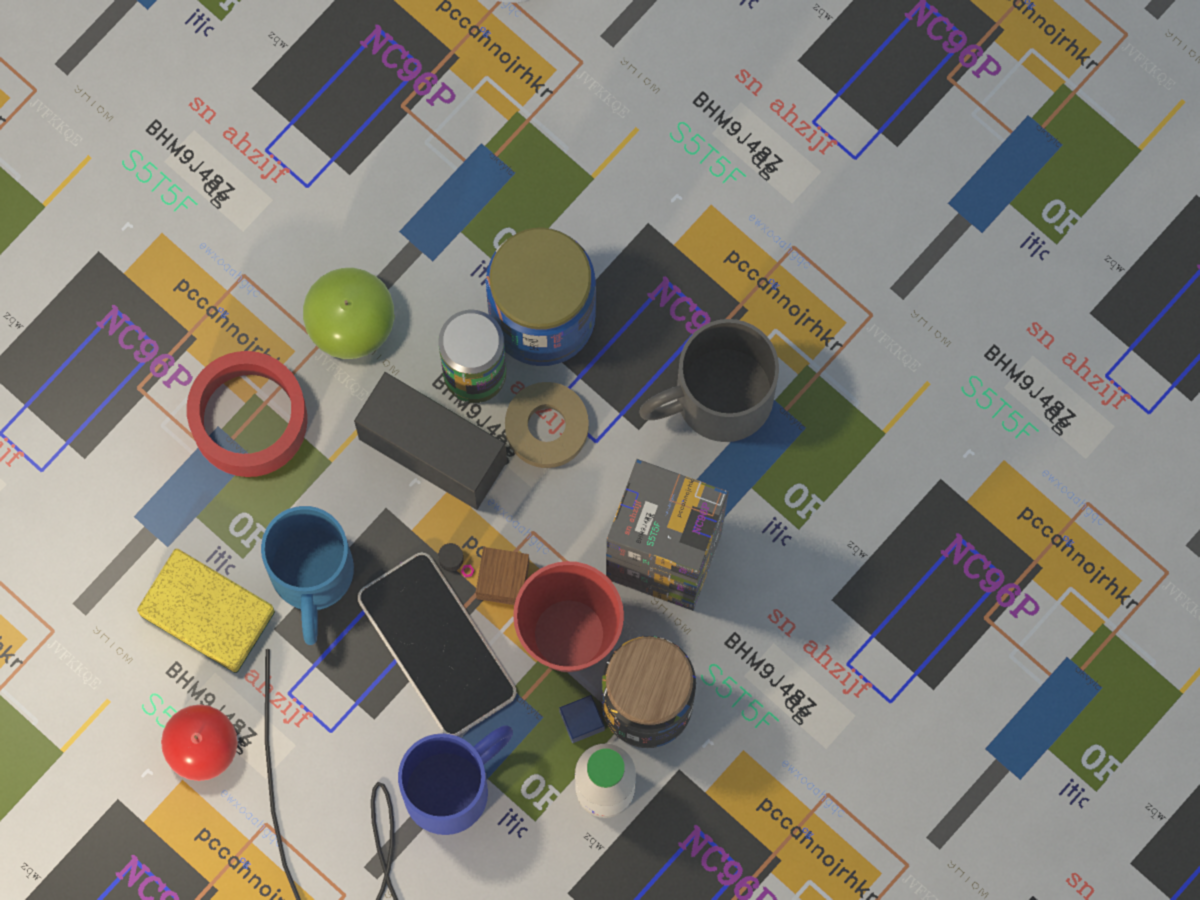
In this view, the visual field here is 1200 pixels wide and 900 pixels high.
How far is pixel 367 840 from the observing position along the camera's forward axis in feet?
12.941

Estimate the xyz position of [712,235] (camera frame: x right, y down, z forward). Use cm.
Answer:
(9.5, -18.1, 403.8)

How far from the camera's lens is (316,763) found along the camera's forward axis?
3.956 metres

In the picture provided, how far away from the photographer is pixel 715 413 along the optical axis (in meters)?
3.898

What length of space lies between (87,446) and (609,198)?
485 millimetres

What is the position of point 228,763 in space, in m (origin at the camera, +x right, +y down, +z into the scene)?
(-0.304, 0.256, 3.921)

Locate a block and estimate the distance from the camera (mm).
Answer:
(581, 718), 3935 mm

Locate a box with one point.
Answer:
(665, 534)

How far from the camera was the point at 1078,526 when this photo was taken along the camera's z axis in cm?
399.4

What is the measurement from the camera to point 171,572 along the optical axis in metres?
3.957

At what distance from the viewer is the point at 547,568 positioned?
387.8 centimetres

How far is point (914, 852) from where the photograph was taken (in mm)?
3944

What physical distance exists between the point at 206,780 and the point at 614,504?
1.339ft

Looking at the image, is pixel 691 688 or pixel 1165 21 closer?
pixel 691 688

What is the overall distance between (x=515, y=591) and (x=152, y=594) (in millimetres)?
300

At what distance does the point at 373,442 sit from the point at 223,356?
0.143 m

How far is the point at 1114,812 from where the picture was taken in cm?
395.0
